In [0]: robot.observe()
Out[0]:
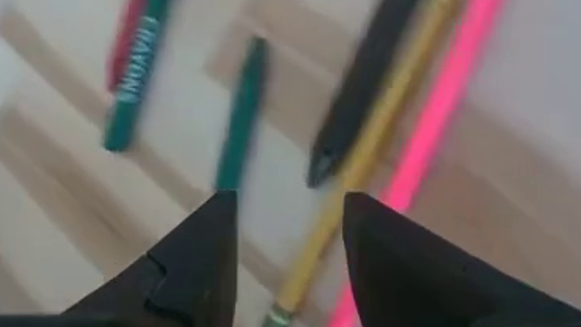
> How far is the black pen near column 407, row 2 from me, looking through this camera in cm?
The image puts the black pen near column 407, row 2 at a depth of 14.5 cm.
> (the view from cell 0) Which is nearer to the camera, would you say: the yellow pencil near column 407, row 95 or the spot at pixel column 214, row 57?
Of the spot at pixel column 214, row 57 and the yellow pencil near column 407, row 95, the one nearer the lens is the yellow pencil near column 407, row 95.
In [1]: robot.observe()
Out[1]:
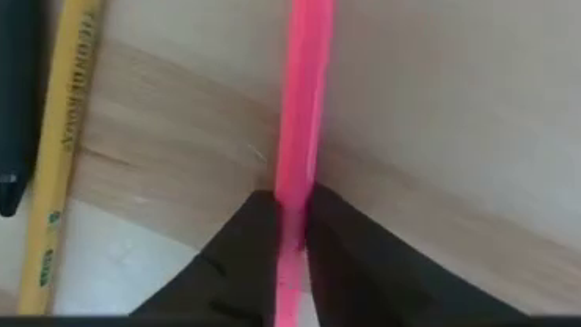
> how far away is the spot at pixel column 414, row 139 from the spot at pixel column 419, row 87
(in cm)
Straight-line distance, the spot at pixel column 419, row 87 to the spot at pixel column 414, row 139: 1.0 cm.
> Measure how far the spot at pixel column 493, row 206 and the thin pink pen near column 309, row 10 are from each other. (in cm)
The 3D distance between the spot at pixel column 493, row 206 and the thin pink pen near column 309, row 10 comes to 5.2 cm.
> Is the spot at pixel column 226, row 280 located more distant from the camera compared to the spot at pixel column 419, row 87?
nope
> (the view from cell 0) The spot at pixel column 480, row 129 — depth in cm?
The spot at pixel column 480, row 129 has a depth from the camera of 14.6 cm.
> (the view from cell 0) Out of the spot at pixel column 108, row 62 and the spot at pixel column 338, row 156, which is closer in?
Checking the spot at pixel column 108, row 62 against the spot at pixel column 338, row 156, the one with less depth is the spot at pixel column 338, row 156.
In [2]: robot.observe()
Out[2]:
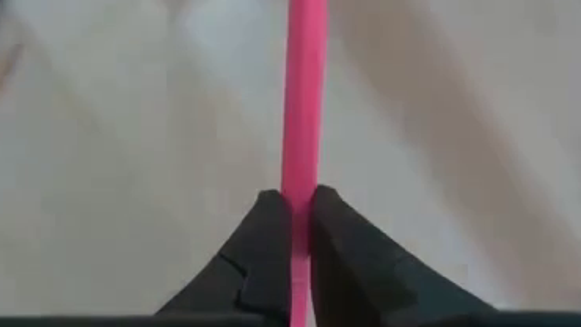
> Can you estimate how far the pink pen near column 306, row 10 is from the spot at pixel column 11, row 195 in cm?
The straight-line distance between the spot at pixel column 11, row 195 and the pink pen near column 306, row 10 is 13.0 cm.
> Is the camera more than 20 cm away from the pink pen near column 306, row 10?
nope
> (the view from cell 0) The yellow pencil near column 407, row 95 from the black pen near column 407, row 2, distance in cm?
A string stretched from the yellow pencil near column 407, row 95 to the black pen near column 407, row 2 would measure 2.6 cm.
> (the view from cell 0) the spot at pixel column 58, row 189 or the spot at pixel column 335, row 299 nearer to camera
In the comparison between the spot at pixel column 58, row 189 and the spot at pixel column 335, row 299, the closer to the camera is the spot at pixel column 335, row 299.
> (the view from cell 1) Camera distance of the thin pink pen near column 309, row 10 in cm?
The camera is separated from the thin pink pen near column 309, row 10 by 8.3 cm.
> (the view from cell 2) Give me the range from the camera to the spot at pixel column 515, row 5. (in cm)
In camera coordinates, the spot at pixel column 515, row 5 has a depth of 21.5 cm.
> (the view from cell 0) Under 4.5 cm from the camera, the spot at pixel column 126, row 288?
nope
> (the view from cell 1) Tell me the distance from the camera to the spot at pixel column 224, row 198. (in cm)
The estimated depth of the spot at pixel column 224, row 198 from the camera is 10.1 cm.
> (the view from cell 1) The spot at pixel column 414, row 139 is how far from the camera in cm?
The image puts the spot at pixel column 414, row 139 at a depth of 9.6 cm.
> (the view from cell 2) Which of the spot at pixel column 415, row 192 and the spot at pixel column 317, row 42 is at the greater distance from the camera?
From the camera's viewpoint, the farther of the spot at pixel column 415, row 192 and the spot at pixel column 317, row 42 is the spot at pixel column 415, row 192.
